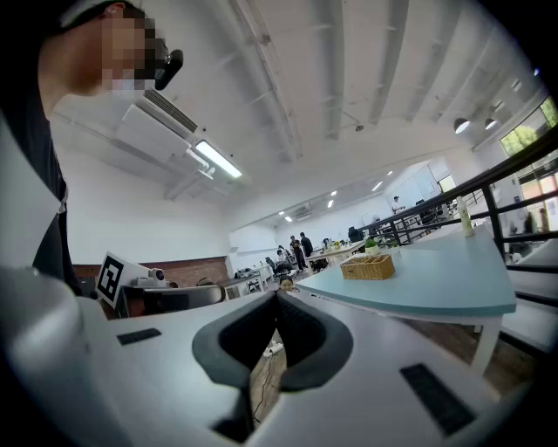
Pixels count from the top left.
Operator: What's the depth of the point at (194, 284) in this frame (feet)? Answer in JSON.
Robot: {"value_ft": 8.0}
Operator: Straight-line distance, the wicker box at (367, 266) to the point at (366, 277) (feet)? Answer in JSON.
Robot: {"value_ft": 0.2}
